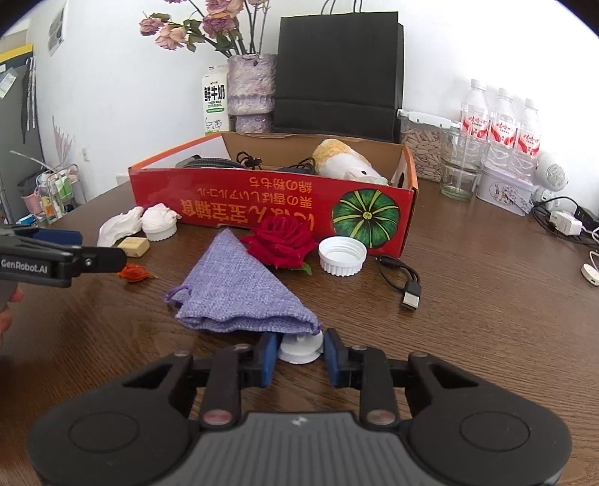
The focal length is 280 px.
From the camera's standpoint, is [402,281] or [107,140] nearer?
[402,281]

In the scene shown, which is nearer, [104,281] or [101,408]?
[101,408]

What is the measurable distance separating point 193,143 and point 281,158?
15.3cm

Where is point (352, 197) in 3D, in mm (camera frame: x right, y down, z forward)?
(44, -61, 226)

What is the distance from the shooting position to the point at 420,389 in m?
0.07

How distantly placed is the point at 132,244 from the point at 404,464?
291mm

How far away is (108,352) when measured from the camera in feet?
0.52

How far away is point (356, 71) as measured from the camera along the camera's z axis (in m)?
0.41

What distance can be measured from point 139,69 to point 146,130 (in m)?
0.27

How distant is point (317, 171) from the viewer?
343 millimetres

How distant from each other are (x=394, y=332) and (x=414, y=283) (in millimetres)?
52

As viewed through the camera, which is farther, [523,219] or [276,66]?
[276,66]

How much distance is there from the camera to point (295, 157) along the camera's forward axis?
0.45 metres

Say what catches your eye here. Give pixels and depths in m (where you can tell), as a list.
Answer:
- USB cable (412, 290)
- white cap (341, 256): 0.232 m
- glass (461, 168)

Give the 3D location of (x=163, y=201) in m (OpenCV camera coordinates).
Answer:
(-0.163, -0.081, 0.294)

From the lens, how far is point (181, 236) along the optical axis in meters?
0.28

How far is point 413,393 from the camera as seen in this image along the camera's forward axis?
0.259ft

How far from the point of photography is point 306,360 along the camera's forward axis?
15.7 cm
